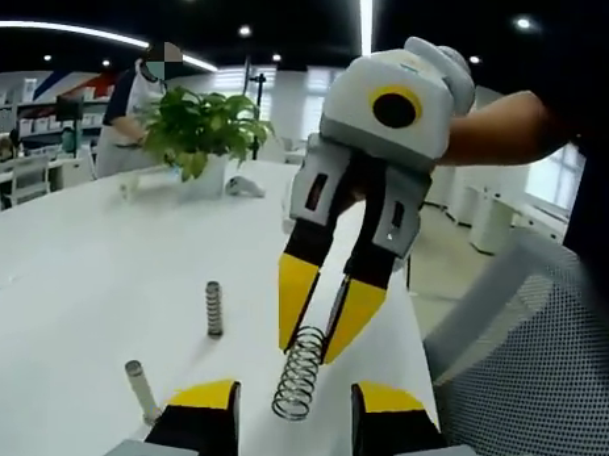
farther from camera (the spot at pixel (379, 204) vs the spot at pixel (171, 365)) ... spot at pixel (171, 365)
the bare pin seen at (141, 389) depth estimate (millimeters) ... 130
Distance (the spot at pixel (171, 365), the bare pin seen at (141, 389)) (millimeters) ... 73
